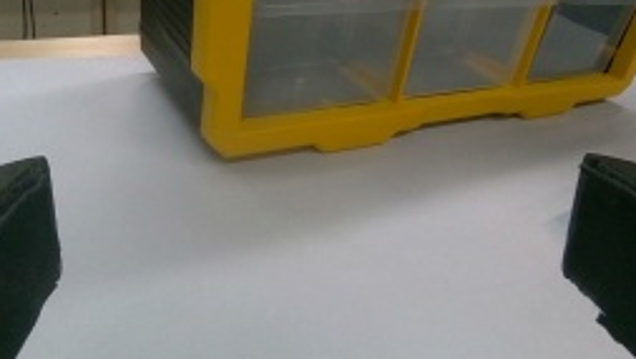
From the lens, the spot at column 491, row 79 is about 42.3 centimetres away.
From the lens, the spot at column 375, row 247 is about 28.4 centimetres away.
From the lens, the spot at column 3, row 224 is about 7.1 centimetres away.
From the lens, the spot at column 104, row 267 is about 23.7 centimetres away.
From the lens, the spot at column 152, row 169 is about 30.6 centimetres away.
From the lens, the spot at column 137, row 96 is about 37.7 centimetres away.
